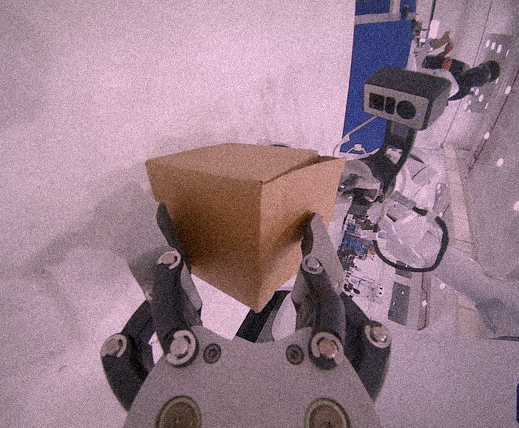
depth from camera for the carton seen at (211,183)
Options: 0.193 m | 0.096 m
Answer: 0.096 m
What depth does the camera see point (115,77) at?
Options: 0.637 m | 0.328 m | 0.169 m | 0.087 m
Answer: 0.087 m
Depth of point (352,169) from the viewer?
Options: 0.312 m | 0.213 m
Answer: 0.213 m
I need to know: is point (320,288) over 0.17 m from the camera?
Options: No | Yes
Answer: No
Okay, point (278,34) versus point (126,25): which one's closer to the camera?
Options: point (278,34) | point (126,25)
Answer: point (126,25)
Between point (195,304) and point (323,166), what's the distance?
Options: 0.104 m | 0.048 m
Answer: 0.104 m
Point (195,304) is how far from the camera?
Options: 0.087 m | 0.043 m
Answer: 0.087 m
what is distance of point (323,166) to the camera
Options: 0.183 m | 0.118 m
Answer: 0.118 m
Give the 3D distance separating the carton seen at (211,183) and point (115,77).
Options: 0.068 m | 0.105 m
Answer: 0.068 m
